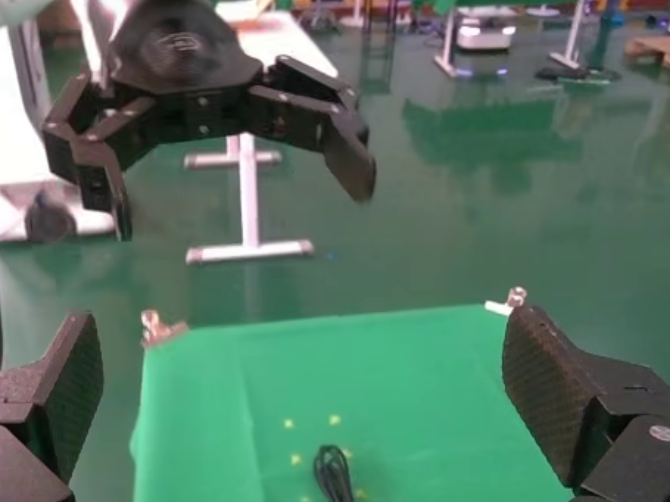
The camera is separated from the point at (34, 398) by 10.5 centimeters.
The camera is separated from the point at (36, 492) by 8.2 centimeters.
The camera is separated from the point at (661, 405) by 11.5 centimeters.
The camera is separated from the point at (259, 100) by 32.7 centimeters.
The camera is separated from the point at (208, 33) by 32.6 centimeters.
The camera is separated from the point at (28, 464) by 8.8 centimeters.
